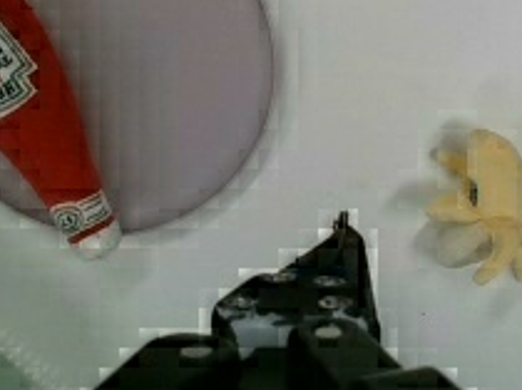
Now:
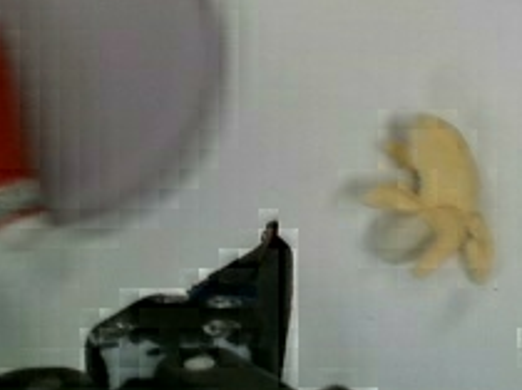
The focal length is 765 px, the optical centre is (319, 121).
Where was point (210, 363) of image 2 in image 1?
on the gripper
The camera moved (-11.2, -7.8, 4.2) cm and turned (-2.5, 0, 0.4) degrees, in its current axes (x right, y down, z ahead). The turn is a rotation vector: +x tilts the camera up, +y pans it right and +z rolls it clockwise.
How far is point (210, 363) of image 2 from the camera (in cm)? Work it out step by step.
Same point in image 1: it moves with the camera, so can't triangulate
Depth ≈ 9.9 cm
